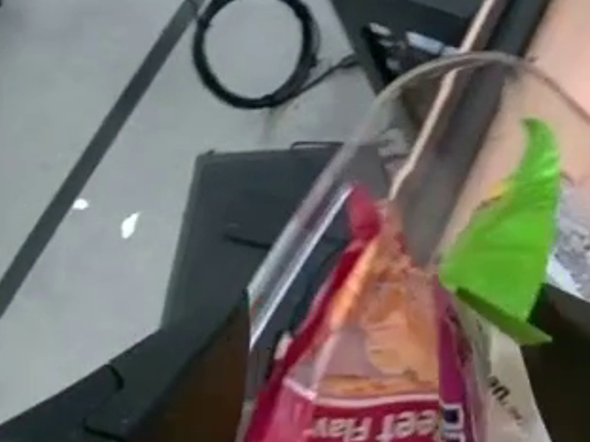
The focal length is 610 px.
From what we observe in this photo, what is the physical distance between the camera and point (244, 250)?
68.9 cm

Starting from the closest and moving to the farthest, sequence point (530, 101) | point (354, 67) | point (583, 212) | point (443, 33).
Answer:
point (583, 212)
point (530, 101)
point (443, 33)
point (354, 67)

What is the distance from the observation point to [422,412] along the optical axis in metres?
0.15

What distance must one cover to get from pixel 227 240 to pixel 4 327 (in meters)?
0.97

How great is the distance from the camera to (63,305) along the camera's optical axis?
140.1 centimetres

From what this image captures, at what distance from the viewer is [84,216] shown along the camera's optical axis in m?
1.48

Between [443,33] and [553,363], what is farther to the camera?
[443,33]

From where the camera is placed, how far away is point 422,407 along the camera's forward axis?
15.3cm

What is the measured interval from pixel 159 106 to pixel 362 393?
1.47 metres

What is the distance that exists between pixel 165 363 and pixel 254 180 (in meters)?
0.65

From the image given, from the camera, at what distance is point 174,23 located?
5.388 feet

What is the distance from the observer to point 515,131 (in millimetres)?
262

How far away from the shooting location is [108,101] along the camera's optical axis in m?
1.61

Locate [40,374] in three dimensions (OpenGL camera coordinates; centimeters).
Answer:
(-54.4, -32.9, -134.8)

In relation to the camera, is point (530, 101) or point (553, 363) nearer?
point (553, 363)

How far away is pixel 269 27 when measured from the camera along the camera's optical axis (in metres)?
1.47

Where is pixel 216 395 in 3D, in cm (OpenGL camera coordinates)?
(-1.1, -2.4, -8.6)

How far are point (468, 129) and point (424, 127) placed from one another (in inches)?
0.77

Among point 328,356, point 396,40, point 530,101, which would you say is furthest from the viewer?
point 396,40

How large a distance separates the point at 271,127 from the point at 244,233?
71.6 cm

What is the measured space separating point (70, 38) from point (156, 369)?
6.223 ft

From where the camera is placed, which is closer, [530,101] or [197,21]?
[530,101]

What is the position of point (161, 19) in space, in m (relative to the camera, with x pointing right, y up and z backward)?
(-0.362, 0.550, -1.665)
